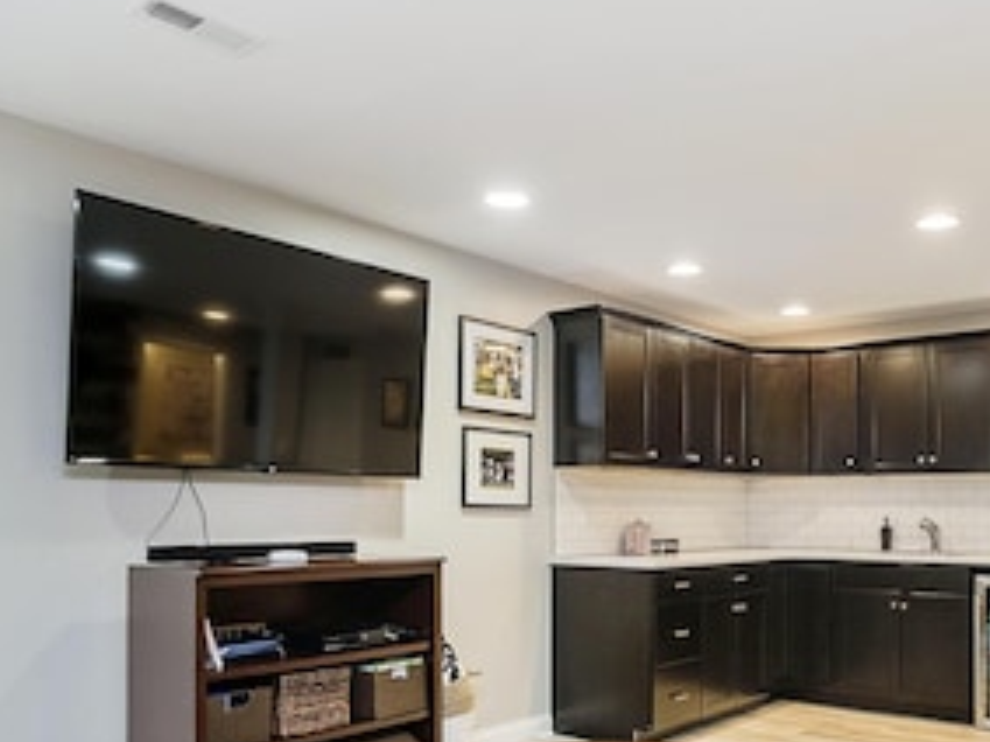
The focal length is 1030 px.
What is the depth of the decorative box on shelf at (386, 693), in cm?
386.3
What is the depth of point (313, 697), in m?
3.61
